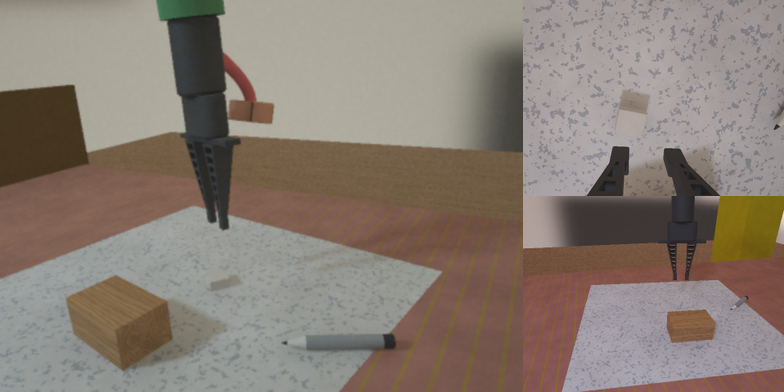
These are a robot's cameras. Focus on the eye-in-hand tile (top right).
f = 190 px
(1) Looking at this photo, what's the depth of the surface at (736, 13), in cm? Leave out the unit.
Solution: 18.3
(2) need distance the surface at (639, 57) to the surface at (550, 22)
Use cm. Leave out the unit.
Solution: 8.6
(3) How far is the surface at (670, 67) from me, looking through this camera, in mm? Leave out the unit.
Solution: 184
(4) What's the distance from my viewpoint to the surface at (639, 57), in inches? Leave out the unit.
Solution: 7.0
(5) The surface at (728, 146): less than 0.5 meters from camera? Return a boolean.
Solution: True
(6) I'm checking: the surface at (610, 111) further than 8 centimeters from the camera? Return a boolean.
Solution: True
